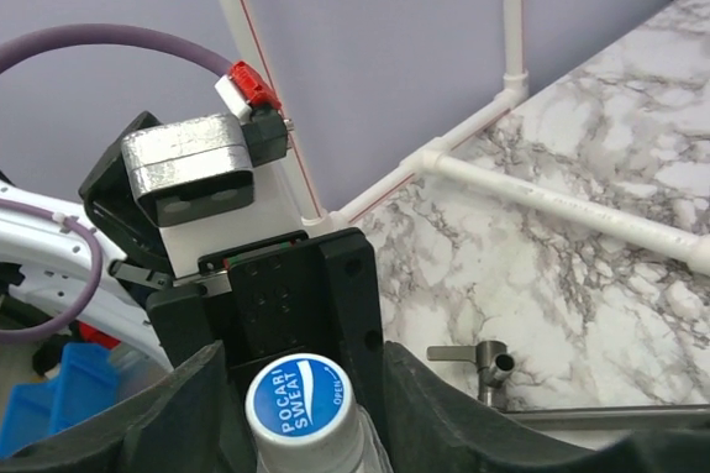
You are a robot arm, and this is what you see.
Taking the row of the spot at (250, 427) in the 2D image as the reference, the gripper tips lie above it.
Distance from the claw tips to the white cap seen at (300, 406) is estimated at 2.5 centimeters.
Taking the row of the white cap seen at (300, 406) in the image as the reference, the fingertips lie above it.
